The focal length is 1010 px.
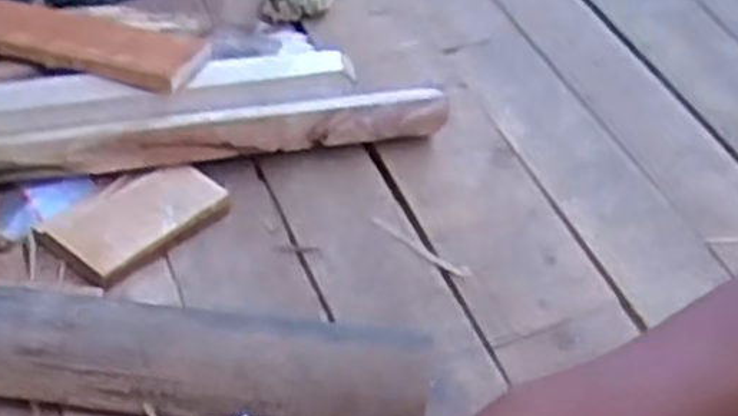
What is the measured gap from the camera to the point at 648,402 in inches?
13.37

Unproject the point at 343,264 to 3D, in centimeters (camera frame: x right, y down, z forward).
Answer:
(-1.8, 4.0, 71.9)

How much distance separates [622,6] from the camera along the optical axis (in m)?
1.005

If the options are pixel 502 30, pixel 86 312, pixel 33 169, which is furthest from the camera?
pixel 502 30

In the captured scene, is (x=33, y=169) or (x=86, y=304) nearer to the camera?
(x=86, y=304)

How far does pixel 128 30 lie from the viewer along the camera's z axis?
0.836m

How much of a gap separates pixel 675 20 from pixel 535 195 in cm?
32.0

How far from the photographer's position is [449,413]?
0.634 meters

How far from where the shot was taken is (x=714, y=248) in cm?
76.8

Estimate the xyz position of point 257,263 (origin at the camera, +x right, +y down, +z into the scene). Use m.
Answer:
(-0.079, 0.039, 0.716)

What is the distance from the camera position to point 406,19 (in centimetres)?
97.8

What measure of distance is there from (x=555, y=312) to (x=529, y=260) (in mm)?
51

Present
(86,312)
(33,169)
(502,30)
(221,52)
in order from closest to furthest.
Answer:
1. (86,312)
2. (33,169)
3. (221,52)
4. (502,30)

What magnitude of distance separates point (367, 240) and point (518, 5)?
0.394 meters

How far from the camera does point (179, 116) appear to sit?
2.539 feet

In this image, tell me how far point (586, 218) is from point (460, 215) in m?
0.099

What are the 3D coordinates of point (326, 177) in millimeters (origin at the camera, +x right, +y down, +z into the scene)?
(-34, -24, 793)

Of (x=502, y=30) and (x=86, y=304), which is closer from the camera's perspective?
(x=86, y=304)

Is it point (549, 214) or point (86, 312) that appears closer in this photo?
point (86, 312)

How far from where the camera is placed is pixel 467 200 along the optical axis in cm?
77.9

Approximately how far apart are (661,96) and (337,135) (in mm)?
312

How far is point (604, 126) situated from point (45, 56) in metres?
0.466

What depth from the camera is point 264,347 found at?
0.633 m
